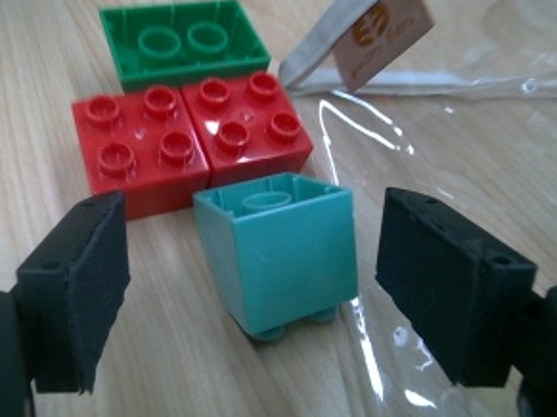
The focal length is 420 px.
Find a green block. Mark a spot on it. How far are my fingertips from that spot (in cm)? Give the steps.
Where the fingertips would meet: pixel (252, 211), depth ≈ 11.2 cm
Green block: pixel (184, 44), depth ≈ 13.5 cm
Forward = object depth - fingertip depth = 13.5 - 11.2 = 2.3 cm
Right of the fingertips ≈ -2.0 cm
Down from the fingertips ≈ -5.3 cm
Total distance = sqrt(forward^2 + right^2 + down^2) = sqrt(2.3^2 + (-2.0)^2 + (-5.3)^2) = 6.1 cm
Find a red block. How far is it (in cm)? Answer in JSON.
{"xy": [184, 146], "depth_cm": 11.4}
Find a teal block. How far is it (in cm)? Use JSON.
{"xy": [280, 247], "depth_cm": 9.5}
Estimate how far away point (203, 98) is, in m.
0.118
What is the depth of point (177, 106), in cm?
12.1
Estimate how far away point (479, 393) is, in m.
0.096
